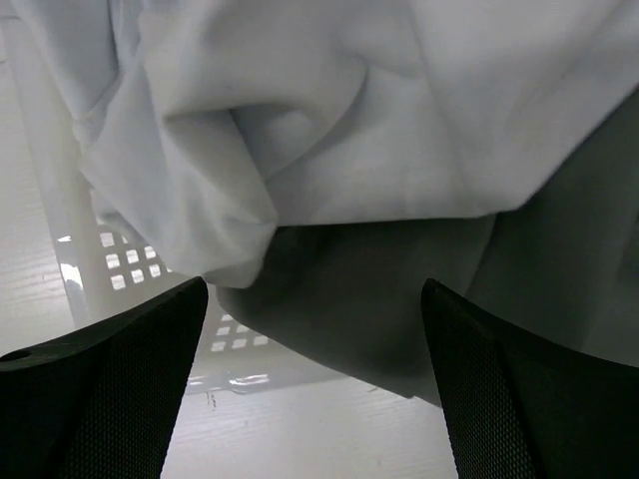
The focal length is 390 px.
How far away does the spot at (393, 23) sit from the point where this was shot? Somewhere near 14.7 cm.
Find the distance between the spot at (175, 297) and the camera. Maybe 12.0 cm.
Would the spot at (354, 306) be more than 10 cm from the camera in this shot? Yes
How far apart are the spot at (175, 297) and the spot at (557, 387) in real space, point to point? About 10.2 cm, straight-line.
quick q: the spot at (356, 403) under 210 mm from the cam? No
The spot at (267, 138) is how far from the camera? It's about 14.3 cm away.
